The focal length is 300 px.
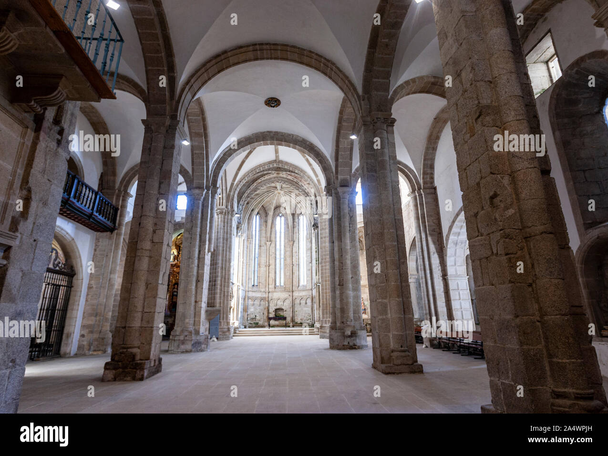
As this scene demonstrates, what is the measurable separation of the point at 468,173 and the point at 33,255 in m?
4.93

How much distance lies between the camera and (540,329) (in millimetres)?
2600

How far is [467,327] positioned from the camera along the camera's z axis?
11586mm

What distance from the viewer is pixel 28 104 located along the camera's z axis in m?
3.34

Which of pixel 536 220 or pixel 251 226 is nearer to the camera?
pixel 536 220

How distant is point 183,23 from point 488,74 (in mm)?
7782

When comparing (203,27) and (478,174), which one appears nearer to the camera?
(478,174)

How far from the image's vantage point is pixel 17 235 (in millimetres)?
3202

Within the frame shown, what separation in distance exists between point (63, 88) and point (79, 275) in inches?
441

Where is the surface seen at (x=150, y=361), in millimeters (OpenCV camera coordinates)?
(-3149, 2735, 6223)

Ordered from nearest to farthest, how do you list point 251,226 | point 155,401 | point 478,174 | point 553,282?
point 553,282, point 478,174, point 155,401, point 251,226

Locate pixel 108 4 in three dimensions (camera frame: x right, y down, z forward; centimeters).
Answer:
(-462, -530, 719)

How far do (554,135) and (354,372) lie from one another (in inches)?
285

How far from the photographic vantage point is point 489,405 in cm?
302

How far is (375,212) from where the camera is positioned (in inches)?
284

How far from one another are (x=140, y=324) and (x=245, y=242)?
2297cm

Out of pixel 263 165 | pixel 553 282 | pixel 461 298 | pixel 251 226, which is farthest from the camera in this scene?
pixel 251 226

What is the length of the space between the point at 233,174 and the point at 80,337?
36.6 ft

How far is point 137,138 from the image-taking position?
12693 millimetres

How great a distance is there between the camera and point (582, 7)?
21.4 ft

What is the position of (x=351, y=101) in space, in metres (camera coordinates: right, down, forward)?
(1.39, -3.69, 8.83)

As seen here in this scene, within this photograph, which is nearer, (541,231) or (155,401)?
(541,231)

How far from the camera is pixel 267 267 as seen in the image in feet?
103
